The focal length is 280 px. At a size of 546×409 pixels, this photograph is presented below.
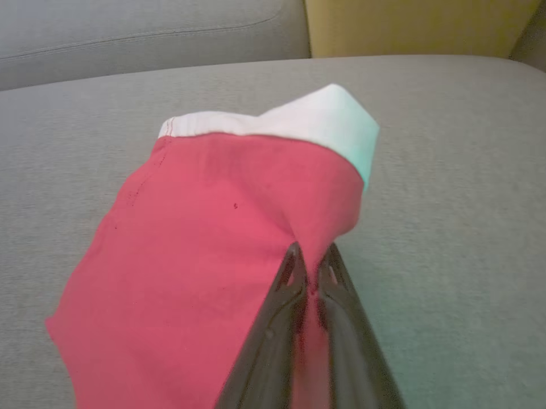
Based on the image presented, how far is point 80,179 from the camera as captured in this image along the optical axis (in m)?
0.256

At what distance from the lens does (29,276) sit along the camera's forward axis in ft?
0.698

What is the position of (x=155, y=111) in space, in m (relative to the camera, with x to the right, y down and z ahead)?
(-0.115, -0.091, 0.300)

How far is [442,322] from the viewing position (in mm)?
162

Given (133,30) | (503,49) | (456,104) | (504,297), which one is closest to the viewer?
(504,297)

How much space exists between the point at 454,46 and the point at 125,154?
43.5 cm

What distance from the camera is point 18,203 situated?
0.251 m

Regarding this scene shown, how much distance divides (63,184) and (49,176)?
21 mm

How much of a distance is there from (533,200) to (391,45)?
11.32 inches

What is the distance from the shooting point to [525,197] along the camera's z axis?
0.661 feet

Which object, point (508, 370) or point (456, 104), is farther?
point (456, 104)

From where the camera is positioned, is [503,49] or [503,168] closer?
[503,168]

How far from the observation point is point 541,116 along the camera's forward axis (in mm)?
252

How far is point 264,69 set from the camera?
32.6cm

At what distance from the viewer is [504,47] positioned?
1.233 ft

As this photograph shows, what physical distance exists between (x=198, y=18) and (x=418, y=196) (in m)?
0.433

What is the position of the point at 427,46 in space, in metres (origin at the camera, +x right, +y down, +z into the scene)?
(0.215, -0.221, 0.379)

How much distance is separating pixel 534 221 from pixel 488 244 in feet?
0.157

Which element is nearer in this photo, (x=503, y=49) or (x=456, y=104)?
(x=456, y=104)

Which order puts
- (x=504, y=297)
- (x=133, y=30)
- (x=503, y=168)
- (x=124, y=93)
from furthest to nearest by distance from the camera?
(x=133, y=30) > (x=124, y=93) > (x=503, y=168) > (x=504, y=297)

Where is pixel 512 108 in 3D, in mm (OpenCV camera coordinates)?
(243, -100, 260)

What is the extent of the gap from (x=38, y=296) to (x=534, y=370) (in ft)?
1.077

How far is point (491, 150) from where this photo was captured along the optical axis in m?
0.230
